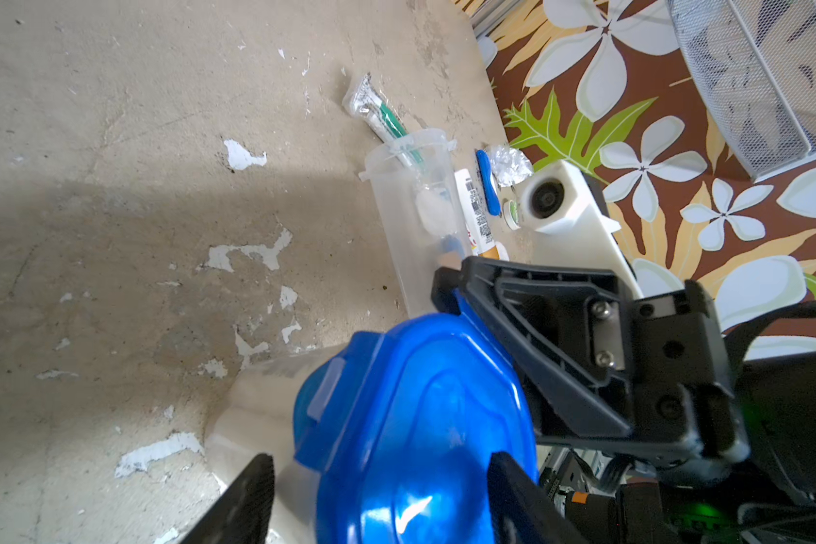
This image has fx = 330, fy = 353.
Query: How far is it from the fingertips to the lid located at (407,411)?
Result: 0.9 in.
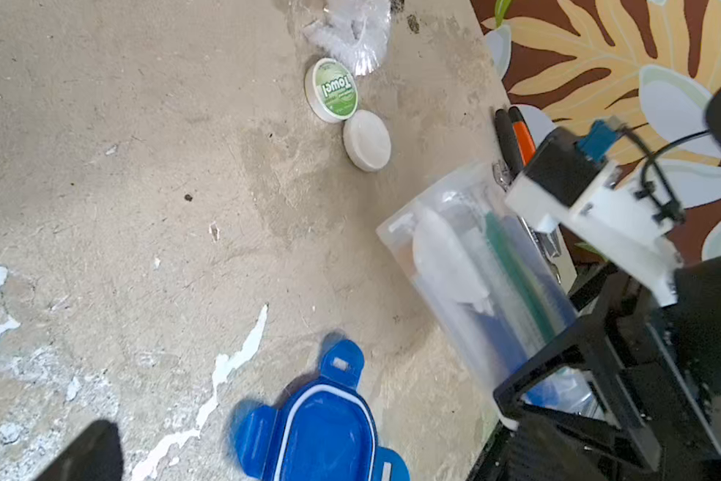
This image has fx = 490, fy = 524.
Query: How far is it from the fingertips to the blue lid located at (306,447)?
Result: 8.7 in.
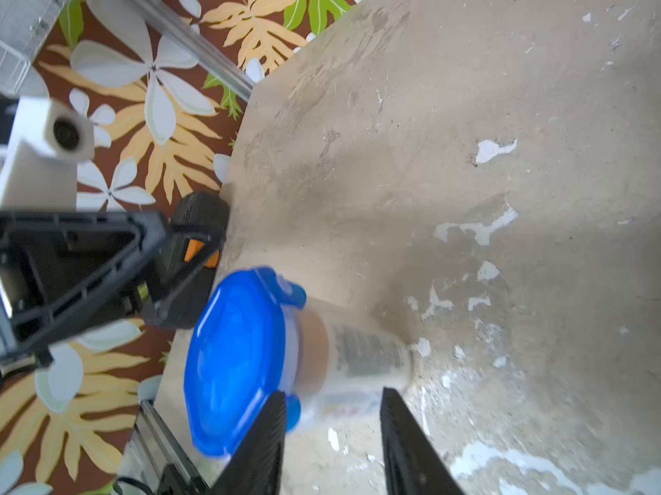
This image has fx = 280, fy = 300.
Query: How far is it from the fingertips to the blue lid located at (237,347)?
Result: 2.6 in.
